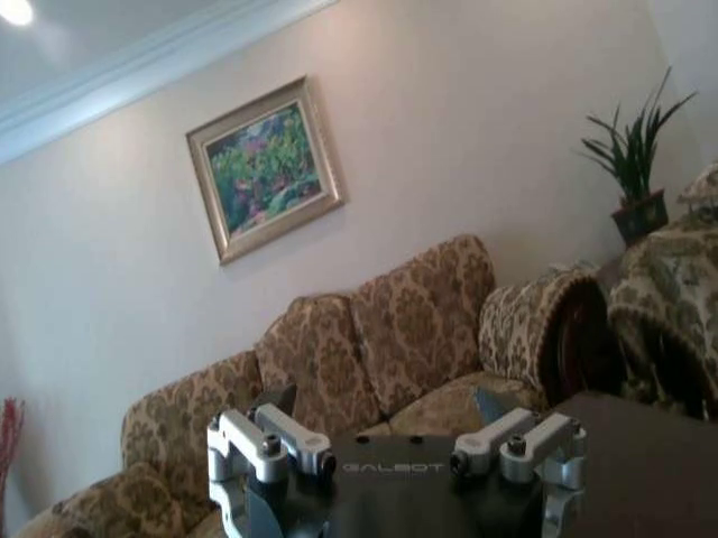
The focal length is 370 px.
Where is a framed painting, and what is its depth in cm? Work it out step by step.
Position in the image: (267, 169)
Opposite edges: (203, 200), (326, 138)
Span in the image = sqrt((326 - 203)^2 + (200 - 138)^2) = 138 px
Physical span: about 79.6 cm
Distance = focal length * physical span / span in the image = 370 * 79.6 / 138 = 213.4 cm
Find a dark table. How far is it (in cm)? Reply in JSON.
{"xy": [662, 447], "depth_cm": 57.1}
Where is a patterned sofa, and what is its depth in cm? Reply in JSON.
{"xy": [370, 337], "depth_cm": 184.5}
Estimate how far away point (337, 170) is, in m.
2.235
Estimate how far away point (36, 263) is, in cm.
217.2
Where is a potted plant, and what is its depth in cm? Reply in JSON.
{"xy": [637, 169], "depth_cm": 199.4}
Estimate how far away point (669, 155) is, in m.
2.260
